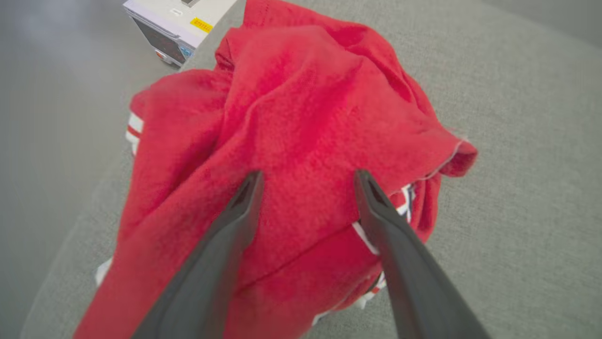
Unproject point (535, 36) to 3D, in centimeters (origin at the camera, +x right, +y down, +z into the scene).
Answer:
(22.0, -11.7, 20.1)

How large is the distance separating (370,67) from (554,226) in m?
0.152

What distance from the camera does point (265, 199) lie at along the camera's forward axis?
0.100 meters

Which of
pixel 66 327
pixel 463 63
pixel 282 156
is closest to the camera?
pixel 282 156

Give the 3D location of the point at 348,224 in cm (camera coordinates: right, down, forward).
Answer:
(2.1, 2.7, 9.8)

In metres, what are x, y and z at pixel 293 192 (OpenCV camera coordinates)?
(-0.003, 0.014, 0.102)

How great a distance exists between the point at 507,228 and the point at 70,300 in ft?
0.915

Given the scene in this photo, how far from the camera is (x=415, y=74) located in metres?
0.181

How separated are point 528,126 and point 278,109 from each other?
18.5 cm

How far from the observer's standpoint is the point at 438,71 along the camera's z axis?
18.1 centimetres

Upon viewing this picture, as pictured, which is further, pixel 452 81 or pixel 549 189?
pixel 452 81

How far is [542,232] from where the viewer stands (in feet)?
0.441

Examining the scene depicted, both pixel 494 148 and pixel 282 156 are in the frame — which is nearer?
pixel 282 156

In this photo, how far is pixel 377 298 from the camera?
127 mm

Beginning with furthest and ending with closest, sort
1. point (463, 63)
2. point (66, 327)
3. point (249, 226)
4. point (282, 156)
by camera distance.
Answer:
1. point (463, 63)
2. point (66, 327)
3. point (282, 156)
4. point (249, 226)

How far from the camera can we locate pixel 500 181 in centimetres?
14.6

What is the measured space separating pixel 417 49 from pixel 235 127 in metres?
0.174

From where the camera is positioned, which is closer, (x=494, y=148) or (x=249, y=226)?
(x=249, y=226)

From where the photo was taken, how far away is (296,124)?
108mm

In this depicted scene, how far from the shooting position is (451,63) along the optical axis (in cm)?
18.4

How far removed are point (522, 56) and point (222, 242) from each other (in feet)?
0.892

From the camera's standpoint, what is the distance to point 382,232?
0.074 m

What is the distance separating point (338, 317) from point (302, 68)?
0.134 meters
